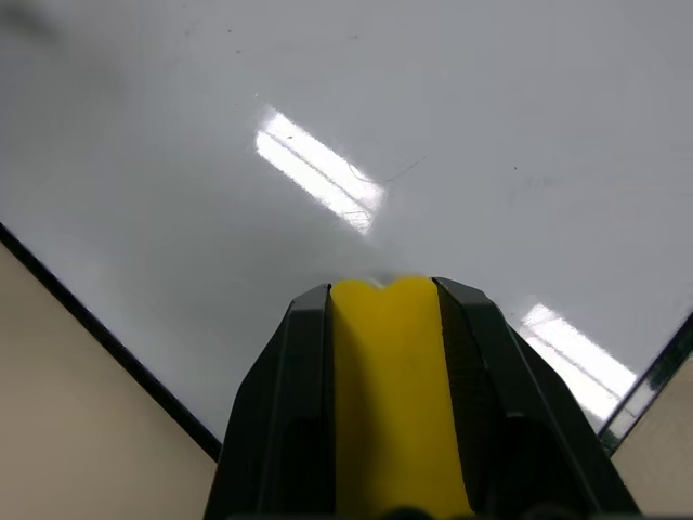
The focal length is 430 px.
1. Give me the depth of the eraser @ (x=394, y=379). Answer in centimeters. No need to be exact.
The eraser @ (x=394, y=379) sits about 8 centimeters away.
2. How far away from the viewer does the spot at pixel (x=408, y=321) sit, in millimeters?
Approximately 89 millimeters.
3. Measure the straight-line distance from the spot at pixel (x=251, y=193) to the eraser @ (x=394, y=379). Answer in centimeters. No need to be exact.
Looks like 7 centimeters.
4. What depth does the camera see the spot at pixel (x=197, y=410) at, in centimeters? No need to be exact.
Its depth is about 11 centimeters.
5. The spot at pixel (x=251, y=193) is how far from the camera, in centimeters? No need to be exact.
13 centimeters from the camera.
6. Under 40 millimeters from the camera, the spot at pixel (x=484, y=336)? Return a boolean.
false
